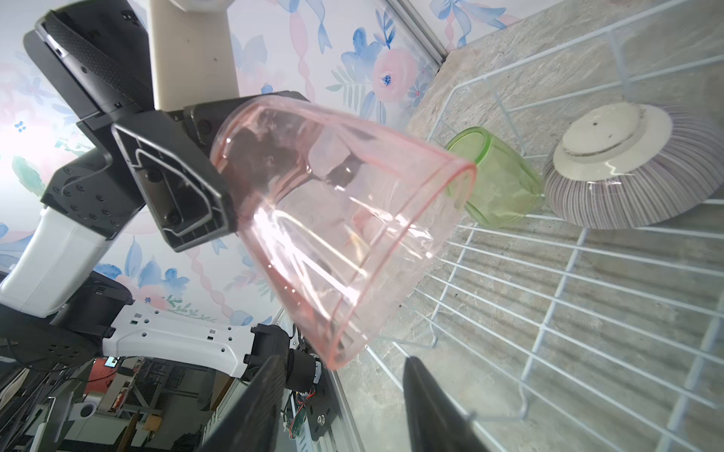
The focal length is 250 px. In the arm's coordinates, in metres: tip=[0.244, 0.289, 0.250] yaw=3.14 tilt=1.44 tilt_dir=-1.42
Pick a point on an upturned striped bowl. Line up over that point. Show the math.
Upturned striped bowl: at (611, 164)
Where the gripper would land: below the picture
Gap right in the picture ≈ 0.146 m
Gap up in the picture ≈ 0.137 m
Picture right, in the arm's axes = (cos(yaw), sin(yaw)) = (cos(3.14), sin(3.14)) = (-1.000, 0.002)
Picture up, in the arm's axes = (-sin(yaw), cos(yaw)) = (-0.002, -1.000)
Move = gap right × picture right + gap up × picture up = 0.146 × (-1.000, 0.002) + 0.137 × (-0.002, -1.000) = (-0.146, -0.137) m
Target = tip + move = (0.244, 0.289) + (-0.146, -0.137) = (0.098, 0.152) m
Distance to move = √((-0.146)² + (-0.137)²) = 0.200 m
Already lined up (within 0.02 m)? 0.200 ≥ 0.02, so no
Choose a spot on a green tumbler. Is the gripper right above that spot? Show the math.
Green tumbler: at (498, 184)
Where the gripper would land: below the picture
Gap right in the picture ≈ 0.082 m
Gap up in the picture ≈ 0.188 m
Picture right, in the arm's axes = (cos(yaw), sin(yaw)) = (cos(3.14), sin(3.14)) = (-1.000, 0.002)
Picture up, in the arm's axes = (-sin(yaw), cos(yaw)) = (-0.002, -1.000)
Move = gap right × picture right + gap up × picture up = 0.082 × (-1.000, 0.002) + 0.188 × (-0.002, -1.000) = (-0.082, -0.188) m
Target = tip + move = (0.244, 0.289) + (-0.082, -0.188) = (0.162, 0.101) m
Distance to move = √((-0.082)² + (-0.188)²) = 0.205 m
Lined up (within 0.02 m)? 0.205 ≥ 0.02, so no
